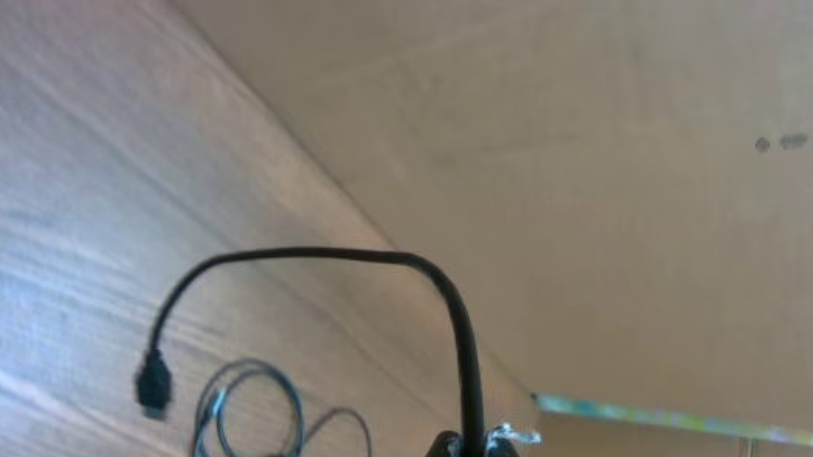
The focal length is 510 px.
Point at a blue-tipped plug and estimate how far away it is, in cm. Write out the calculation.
Pixel: (156, 375)
Opposite edges: (153, 350), (153, 418)
Apparent span = 418 - 350 = 68 px
Physical span ≈ 6.8 cm
Depth = focal length * physical span / apparent span = 510 * 6.8 / 68 = 51.0 cm
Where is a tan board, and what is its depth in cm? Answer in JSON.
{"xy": [621, 153], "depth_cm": 52.1}
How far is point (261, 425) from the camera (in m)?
0.598
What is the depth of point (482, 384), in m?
0.996
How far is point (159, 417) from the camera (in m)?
0.506
